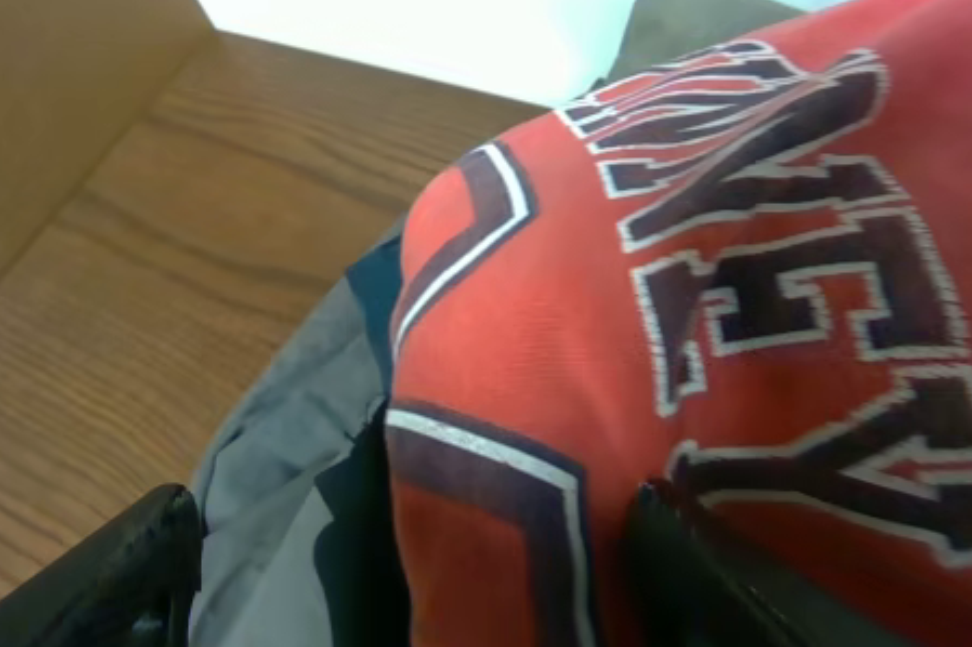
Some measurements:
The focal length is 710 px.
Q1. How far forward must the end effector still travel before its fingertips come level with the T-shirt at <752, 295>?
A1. approximately 2.4 cm

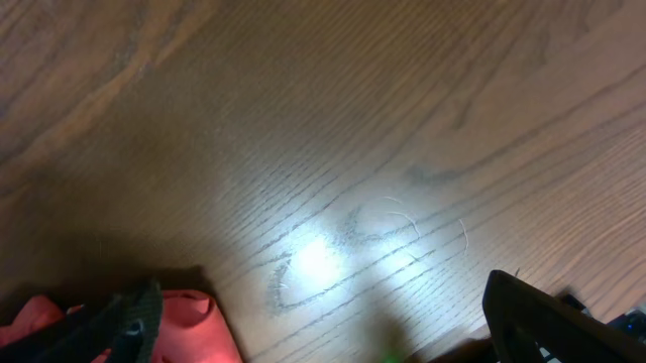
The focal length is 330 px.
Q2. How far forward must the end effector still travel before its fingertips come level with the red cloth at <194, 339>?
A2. approximately 11.3 cm

